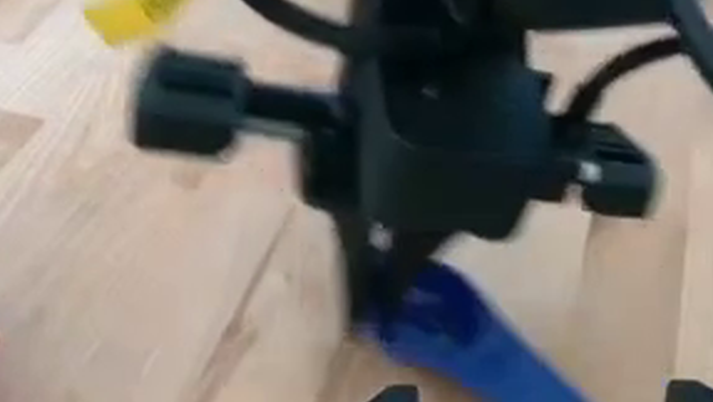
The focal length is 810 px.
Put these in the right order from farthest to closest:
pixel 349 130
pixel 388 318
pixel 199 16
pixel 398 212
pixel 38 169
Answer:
pixel 199 16, pixel 38 169, pixel 388 318, pixel 349 130, pixel 398 212

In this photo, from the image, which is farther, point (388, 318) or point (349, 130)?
point (388, 318)

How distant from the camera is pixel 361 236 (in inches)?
11.80

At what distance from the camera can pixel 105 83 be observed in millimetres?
463

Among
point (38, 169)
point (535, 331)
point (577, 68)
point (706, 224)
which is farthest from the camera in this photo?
point (577, 68)

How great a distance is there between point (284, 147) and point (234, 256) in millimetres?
75

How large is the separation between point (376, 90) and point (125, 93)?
10.05 inches

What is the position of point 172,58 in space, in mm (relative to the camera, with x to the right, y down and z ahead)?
(-58, -45, 275)

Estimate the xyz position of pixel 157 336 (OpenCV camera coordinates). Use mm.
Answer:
(-82, 57, 346)

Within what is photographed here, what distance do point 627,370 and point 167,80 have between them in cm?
21.2

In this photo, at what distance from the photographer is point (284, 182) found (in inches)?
16.06

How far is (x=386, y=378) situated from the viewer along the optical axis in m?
0.33

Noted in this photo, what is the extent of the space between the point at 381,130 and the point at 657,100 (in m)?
0.28

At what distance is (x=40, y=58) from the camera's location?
0.48 meters

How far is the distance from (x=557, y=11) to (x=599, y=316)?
0.20 metres

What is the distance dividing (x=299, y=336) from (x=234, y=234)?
6.6 centimetres

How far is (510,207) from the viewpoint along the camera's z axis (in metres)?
0.23

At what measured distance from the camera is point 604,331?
340mm

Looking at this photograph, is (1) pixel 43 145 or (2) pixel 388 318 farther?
(1) pixel 43 145

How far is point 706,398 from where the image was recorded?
0.09 m

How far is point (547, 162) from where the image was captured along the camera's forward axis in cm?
22.1

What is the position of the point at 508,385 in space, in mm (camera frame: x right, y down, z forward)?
(58, 70, 298)
